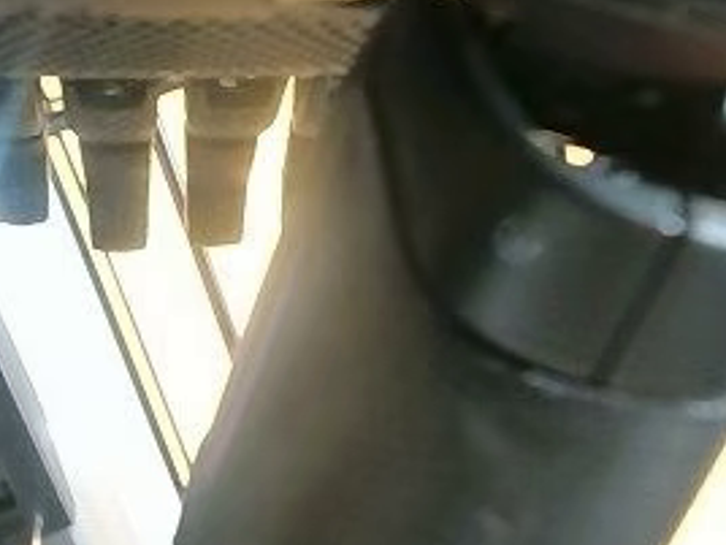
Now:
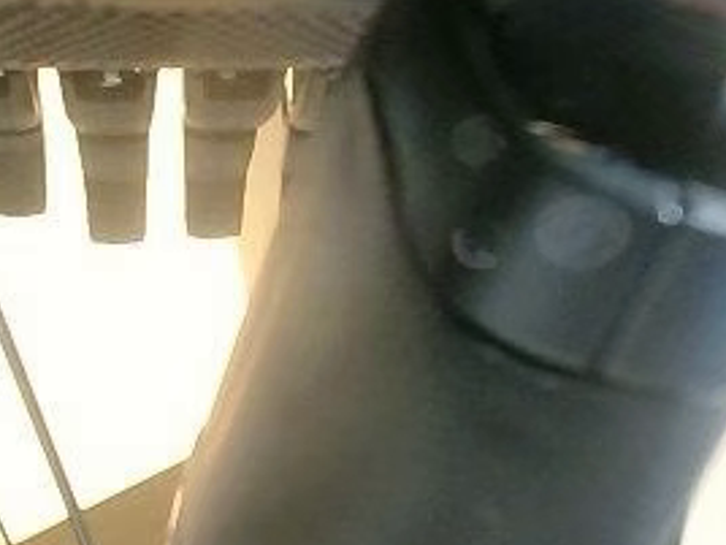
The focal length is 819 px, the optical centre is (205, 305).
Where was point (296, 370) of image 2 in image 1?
on the gripper
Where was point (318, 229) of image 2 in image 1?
on the gripper
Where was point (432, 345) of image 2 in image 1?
on the gripper
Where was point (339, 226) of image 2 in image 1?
on the gripper
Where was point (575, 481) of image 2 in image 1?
on the gripper
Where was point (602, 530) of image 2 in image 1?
on the gripper
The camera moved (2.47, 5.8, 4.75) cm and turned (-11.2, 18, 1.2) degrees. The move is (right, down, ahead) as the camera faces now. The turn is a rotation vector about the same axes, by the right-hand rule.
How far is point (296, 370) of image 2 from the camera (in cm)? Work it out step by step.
Match in image 1: it moves with the camera, so can't triangulate
Depth by eye ≈ 6.7 cm
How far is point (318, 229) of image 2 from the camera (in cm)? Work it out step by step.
Match in image 1: it moves with the camera, so can't triangulate
Depth by eye ≈ 6.4 cm
